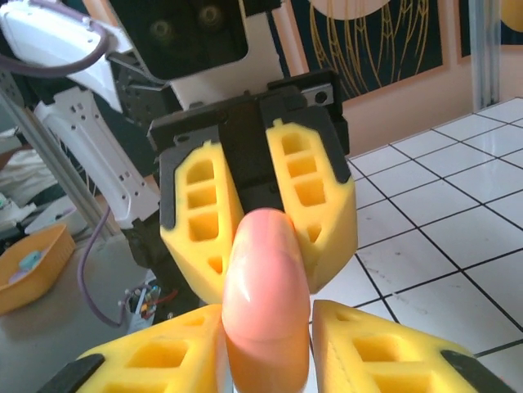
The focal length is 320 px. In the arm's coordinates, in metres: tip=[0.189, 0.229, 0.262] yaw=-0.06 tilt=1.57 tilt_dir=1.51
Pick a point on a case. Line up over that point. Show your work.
Case: pixel (265, 286)
Going straight down, the gripper lands at: (268, 319)
Gap right in the picture ≈ 0.006 m
Gap up in the picture ≈ -0.011 m (as if seen from straight overhead; perspective puts the point's pixel above the landing spot)
Picture right, in the arm's axes = (cos(yaw), sin(yaw)) = (cos(-0.06), sin(-0.06)) = (0.998, -0.060)
Picture up, in the arm's axes = (-sin(yaw), cos(yaw)) = (0.060, 0.998)
Move = gap right · picture right + gap up · picture up = 0.006 · (0.998, -0.060) + (-0.011) · (0.060, 0.998) = (0.005, -0.011) m
New position = tip + move = (0.189, 0.229) + (0.005, -0.011) = (0.194, 0.218) m
Length of the move = √(0.005² + (-0.011)²) = 0.012 m
Already lined up (within 0.02 m)? 0.012 < 0.02, so yes
